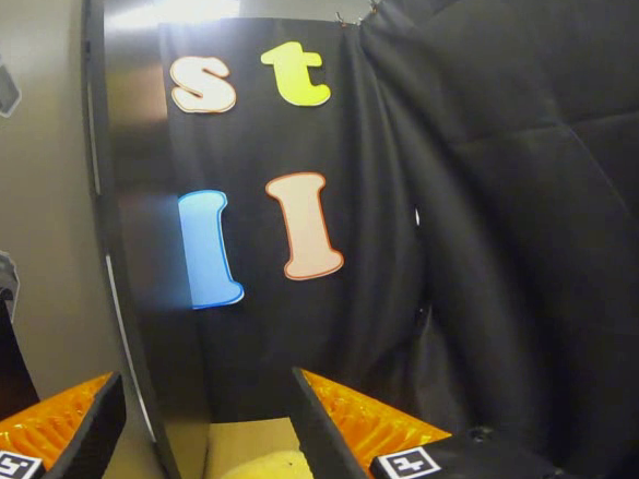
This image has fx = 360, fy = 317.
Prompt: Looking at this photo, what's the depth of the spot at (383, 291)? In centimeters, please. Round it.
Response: 103 cm.

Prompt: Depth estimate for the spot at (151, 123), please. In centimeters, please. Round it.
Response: 40 cm.

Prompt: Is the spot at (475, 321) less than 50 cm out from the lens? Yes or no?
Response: No.

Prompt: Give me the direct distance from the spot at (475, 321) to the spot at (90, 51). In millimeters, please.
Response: 946 mm.

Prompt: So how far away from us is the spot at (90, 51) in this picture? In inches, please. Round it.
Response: 9 in.

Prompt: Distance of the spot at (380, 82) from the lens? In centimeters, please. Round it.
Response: 110 cm.

